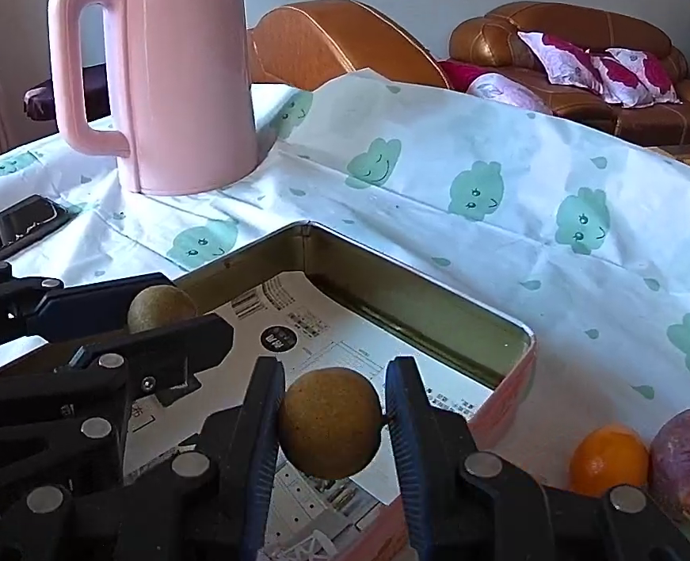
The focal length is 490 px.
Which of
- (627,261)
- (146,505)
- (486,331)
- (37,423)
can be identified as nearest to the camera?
(146,505)

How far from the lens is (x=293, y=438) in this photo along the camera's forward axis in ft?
0.330

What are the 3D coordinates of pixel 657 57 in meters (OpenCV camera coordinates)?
(2.182, -1.490, 2.595)

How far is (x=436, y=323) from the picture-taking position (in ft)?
0.784

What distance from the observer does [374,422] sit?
0.103 metres

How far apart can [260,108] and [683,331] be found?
0.463 metres

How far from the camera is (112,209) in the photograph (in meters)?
0.377

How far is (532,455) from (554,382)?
49 mm

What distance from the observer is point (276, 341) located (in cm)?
25.7

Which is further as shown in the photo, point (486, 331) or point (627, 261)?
point (627, 261)

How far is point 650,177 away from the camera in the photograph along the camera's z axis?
0.328 m

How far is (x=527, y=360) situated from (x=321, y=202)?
0.749 ft

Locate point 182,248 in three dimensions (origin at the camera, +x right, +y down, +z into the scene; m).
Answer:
(-0.112, -0.021, 0.323)

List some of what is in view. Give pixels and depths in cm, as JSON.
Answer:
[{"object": "round tan fruit", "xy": [329, 422], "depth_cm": 10.0}, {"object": "tablecloth", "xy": [603, 272], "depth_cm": 31.1}]

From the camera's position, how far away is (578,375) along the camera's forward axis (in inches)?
9.26

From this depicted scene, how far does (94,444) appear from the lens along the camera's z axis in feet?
0.290

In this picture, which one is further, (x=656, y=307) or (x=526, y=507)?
(x=656, y=307)

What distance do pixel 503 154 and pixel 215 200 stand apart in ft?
0.802
